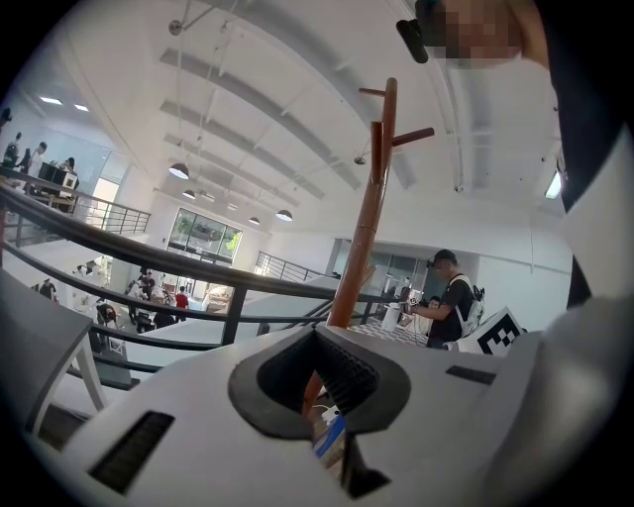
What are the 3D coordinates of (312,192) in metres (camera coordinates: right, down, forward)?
(-0.117, -1.936, 4.555)

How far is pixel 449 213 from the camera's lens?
242.3 centimetres

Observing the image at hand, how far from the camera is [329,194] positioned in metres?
4.695

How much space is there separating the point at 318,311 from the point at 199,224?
18.416 feet

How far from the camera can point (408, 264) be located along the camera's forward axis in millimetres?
4230

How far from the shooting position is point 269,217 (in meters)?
6.272

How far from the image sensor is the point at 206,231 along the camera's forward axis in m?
5.229

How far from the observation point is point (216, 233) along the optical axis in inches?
215.56

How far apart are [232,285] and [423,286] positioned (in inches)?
188.58

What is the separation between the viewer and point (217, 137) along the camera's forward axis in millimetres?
2886

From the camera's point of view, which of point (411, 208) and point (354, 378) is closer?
point (354, 378)

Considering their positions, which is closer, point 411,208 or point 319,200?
point 411,208

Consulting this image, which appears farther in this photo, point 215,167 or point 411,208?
point 215,167

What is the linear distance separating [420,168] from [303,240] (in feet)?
13.396

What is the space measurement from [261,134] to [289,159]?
1010 mm

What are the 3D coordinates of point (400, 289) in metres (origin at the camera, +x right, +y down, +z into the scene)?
(1.651, 0.710, 2.663)

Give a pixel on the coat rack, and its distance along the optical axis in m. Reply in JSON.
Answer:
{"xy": [371, 217], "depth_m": 0.213}

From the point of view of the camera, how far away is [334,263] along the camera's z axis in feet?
15.234
